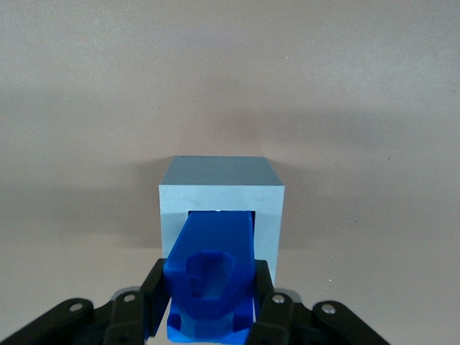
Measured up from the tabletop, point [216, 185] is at 78 mm.
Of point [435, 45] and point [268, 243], point [268, 243] is higher.
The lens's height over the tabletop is 264 mm.
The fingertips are 134 mm off the tabletop.
